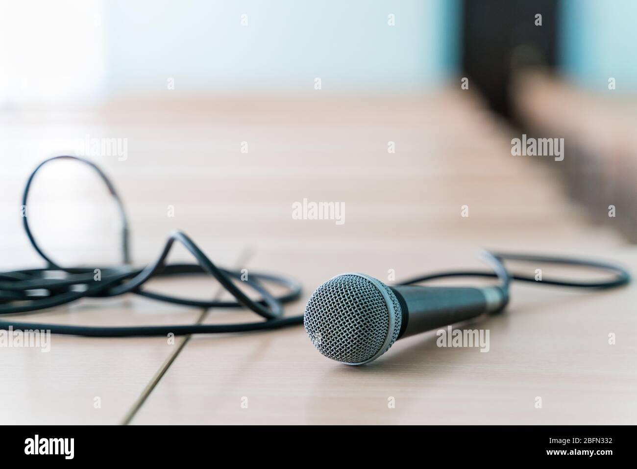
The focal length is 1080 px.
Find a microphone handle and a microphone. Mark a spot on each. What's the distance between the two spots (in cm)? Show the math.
Microphone handle: pixel (443, 305), depth: about 68.5 cm
Microphone: pixel (385, 313), depth: about 61.5 cm
Offset across the image: about 4.1 cm
Depth offset = 68.5 - 61.5 = 7.0 cm
Total distance = sqrt(offset across the image^2 + depth offset^2) = sqrt(4.1^2 + 7.0^2) = 8.1 cm
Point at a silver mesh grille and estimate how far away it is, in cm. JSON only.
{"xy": [350, 318], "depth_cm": 60.8}
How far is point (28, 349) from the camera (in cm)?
68.0
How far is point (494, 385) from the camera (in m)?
0.616
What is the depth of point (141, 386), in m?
0.612
